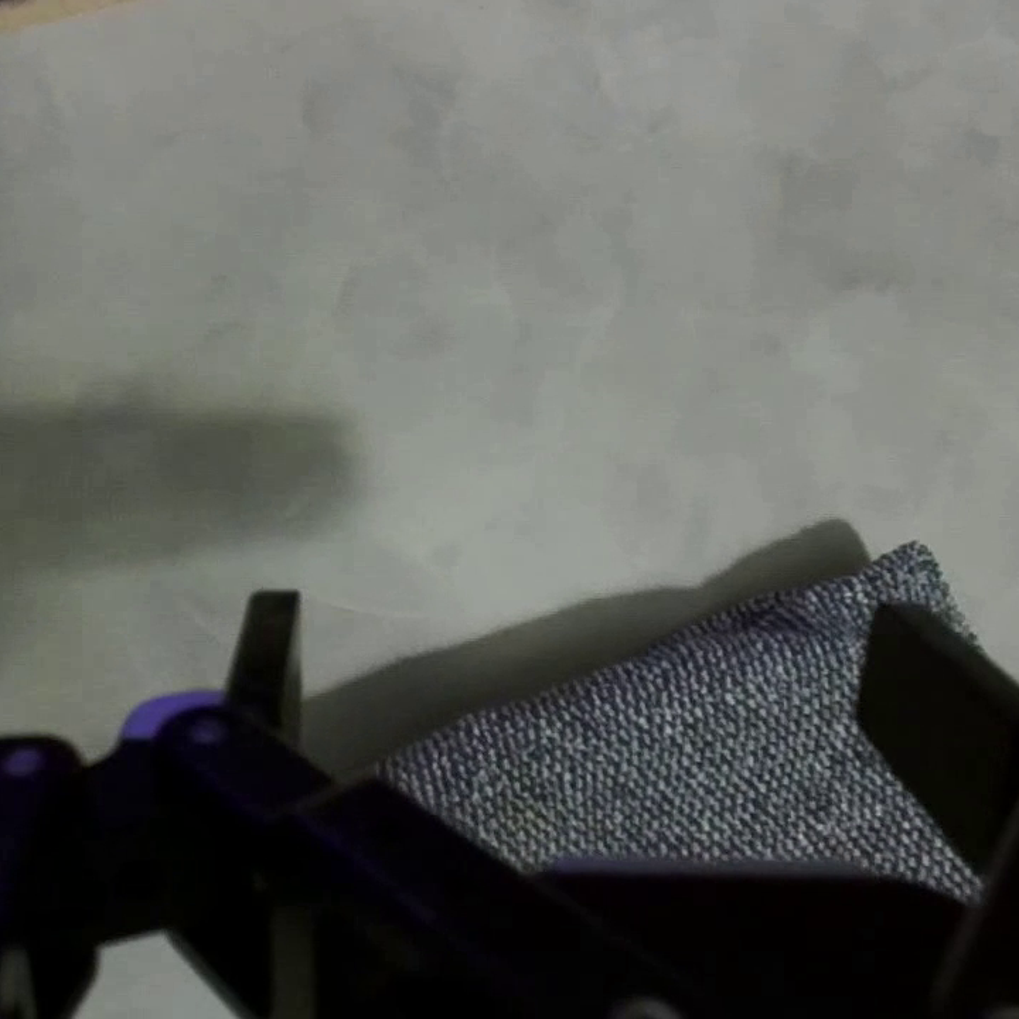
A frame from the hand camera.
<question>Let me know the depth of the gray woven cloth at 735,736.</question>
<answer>I'd estimate 10.2 inches.</answer>
